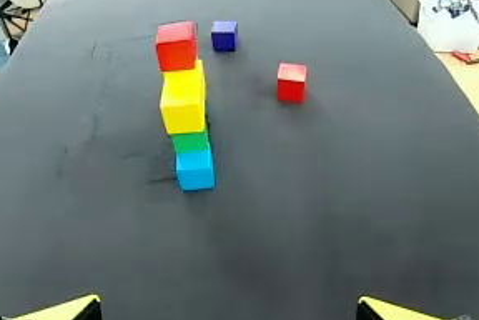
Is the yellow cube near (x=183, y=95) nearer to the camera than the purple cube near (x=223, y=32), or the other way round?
the yellow cube
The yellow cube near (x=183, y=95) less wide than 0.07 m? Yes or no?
yes
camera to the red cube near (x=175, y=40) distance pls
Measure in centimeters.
around 26.5 cm
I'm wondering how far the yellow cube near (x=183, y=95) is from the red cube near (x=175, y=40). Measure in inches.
around 1.8 in
